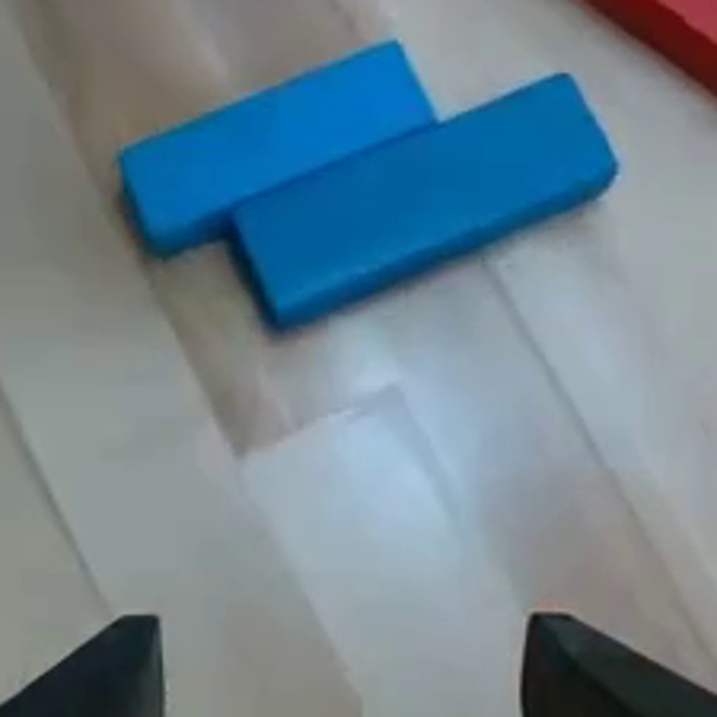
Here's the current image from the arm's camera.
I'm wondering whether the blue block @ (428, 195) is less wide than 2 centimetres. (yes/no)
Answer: No
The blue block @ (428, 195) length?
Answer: 9 centimetres
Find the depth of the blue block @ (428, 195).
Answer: 25 centimetres
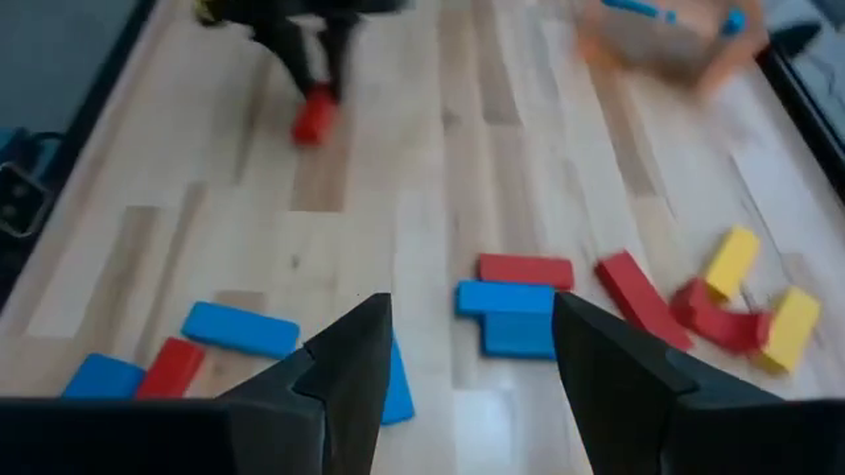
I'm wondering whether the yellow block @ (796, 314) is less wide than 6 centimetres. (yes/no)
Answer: Yes
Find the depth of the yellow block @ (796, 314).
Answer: 34 centimetres
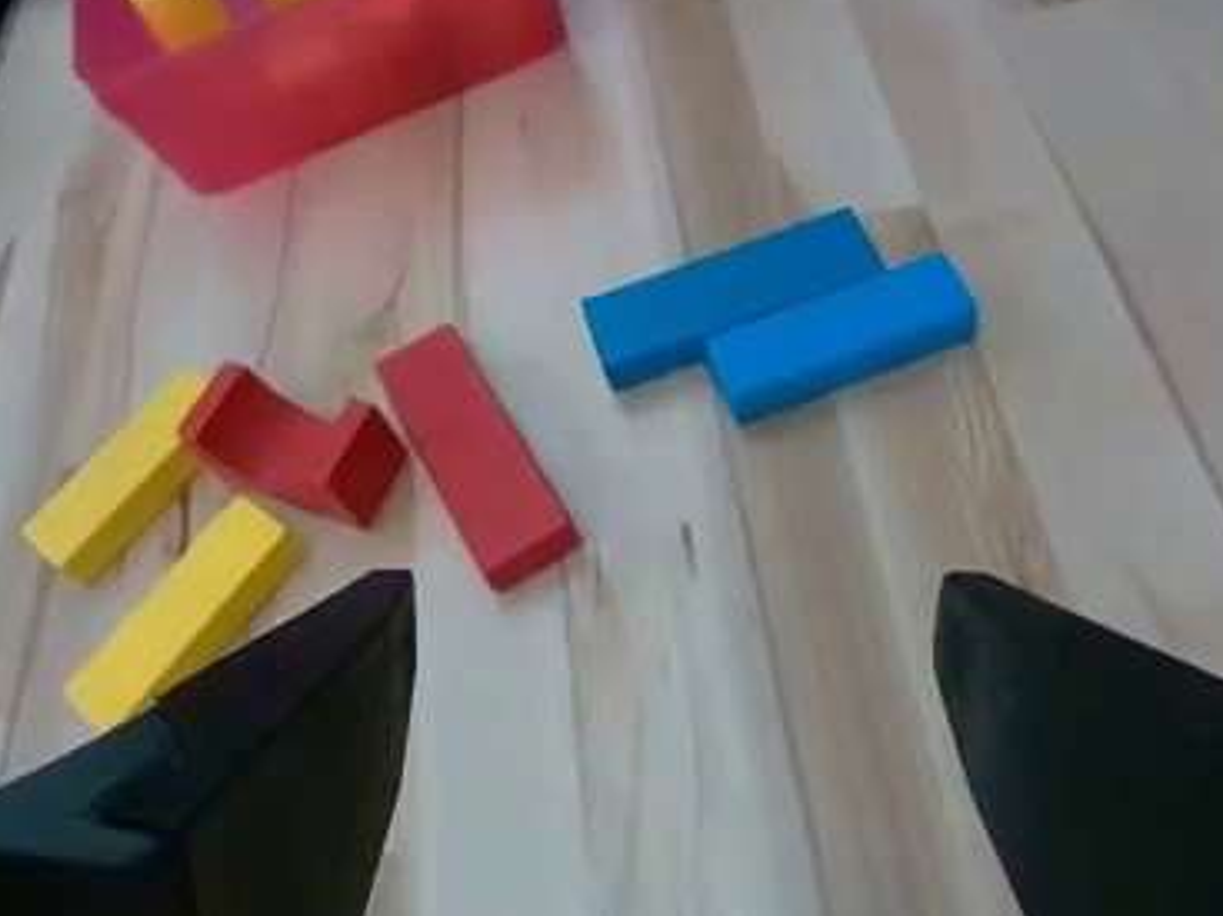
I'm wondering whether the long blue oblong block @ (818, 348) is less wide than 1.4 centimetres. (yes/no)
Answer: No
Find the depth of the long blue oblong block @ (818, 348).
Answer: 31 centimetres
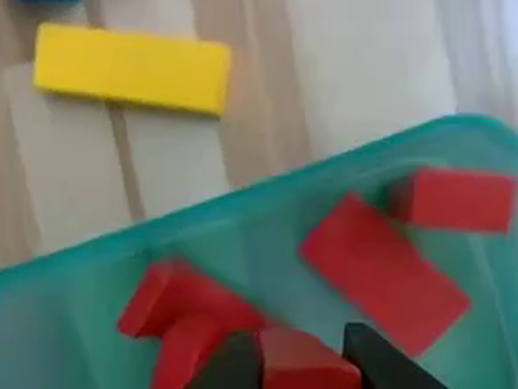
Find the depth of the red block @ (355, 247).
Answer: 21 centimetres
